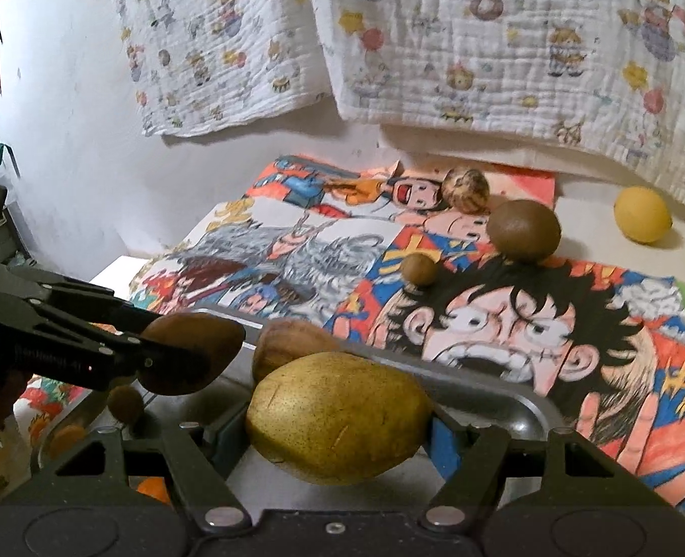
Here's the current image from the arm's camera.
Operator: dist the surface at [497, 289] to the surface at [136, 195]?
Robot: Approx. 1000 mm.
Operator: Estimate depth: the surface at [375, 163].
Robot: Approx. 514 mm.
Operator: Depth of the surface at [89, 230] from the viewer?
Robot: Approx. 1322 mm.
